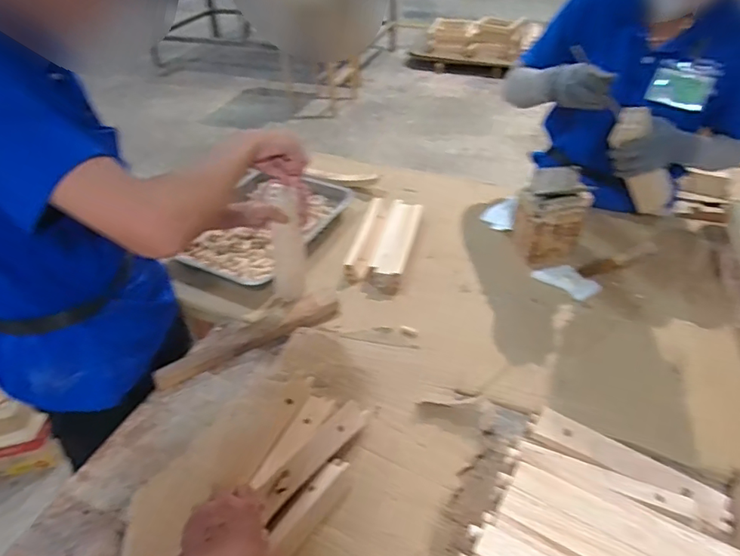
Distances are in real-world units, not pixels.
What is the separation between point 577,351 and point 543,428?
19.4 centimetres

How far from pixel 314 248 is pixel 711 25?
920 mm

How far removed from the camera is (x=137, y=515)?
0.67 metres

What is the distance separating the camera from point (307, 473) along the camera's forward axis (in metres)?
0.68

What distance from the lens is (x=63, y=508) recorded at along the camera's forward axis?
0.71 m

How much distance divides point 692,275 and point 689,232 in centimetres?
16.9

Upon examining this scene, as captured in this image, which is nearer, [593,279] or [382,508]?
[382,508]

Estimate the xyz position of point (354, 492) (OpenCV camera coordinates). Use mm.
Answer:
(-21, 294, 691)

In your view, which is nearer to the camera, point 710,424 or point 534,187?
point 710,424

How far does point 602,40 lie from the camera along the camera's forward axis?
1.09 m

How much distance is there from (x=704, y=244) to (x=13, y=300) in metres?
1.33

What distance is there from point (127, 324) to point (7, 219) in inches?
9.63

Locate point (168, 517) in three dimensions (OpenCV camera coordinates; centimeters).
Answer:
(-26.6, 31.6, 66.5)

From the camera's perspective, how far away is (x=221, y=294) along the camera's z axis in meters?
1.06

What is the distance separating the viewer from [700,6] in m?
0.98

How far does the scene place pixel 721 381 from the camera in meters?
0.83

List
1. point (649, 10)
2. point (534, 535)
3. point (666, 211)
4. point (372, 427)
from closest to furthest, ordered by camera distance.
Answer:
point (534, 535) < point (372, 427) < point (649, 10) < point (666, 211)

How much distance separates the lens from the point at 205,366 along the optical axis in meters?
0.88

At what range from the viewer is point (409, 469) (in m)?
0.71

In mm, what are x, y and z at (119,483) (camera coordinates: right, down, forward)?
(-363, 298, 731)

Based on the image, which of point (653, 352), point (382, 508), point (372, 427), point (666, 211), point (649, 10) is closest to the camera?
point (382, 508)

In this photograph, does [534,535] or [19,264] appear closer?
[534,535]

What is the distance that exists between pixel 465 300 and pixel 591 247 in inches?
13.02
